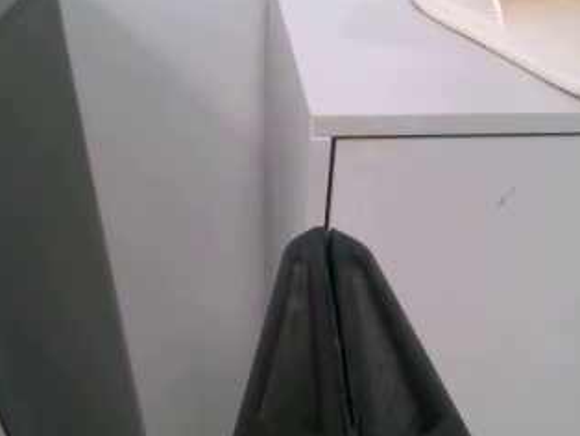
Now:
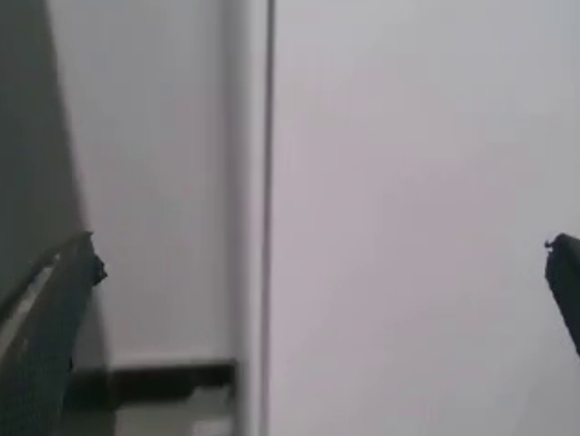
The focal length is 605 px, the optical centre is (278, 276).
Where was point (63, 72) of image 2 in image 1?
[110, 255]
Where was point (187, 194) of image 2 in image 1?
[224, 347]
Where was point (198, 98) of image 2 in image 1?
[236, 271]
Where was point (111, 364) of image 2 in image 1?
out of view
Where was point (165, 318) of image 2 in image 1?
out of view
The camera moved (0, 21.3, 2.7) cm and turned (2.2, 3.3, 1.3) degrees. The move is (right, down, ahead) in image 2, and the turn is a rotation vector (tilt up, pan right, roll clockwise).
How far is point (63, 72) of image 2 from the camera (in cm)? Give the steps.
Same point in image 1: (110, 255)
Lens distortion: small
Corrected for the turn = (110, 255) rotated by (-2.2, -3.3, -1.3) degrees = (72, 282)
Parallax in y = 282 - 72 = 210 px
Pixels from centre = 282 - 276 = 6 px
Depth = (focal length * move down - pixels from centre * move ahead) / parallax = (605 * 21.3 - 6 * 2.7) / 210 = (12886.5 - 16.2) / 210 = 12870.3 / 210 = 61.3 cm
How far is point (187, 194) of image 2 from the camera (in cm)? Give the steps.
Same point in image 1: (224, 347)
Lens distortion: small
Corrected for the turn = (224, 347) rotated by (-2.2, -3.3, -1.3) degrees = (190, 373)
Parallax in y = 373 - 194 = 179 px
Pixels from centre = 373 - 276 = 97 px
Depth = (focal length * move down - pixels from centre * move ahead) / parallax = (605 * 21.3 - 97 * 2.7) / 179 = (12886.5 - 261.9) / 179 = 12624.6 / 179 = 70.5 cm
